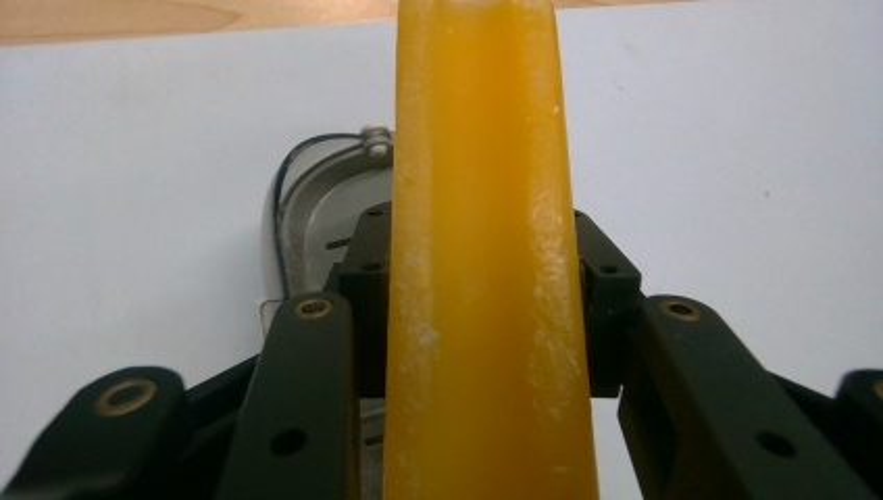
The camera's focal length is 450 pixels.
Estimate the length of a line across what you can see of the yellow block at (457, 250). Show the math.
True size ≈ 3.1 cm
Edges: (392, 250), (575, 250)
Size in the image = 575 - 392 = 183 px
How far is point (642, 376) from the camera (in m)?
0.076
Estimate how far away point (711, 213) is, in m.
0.230
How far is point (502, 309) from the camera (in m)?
0.073
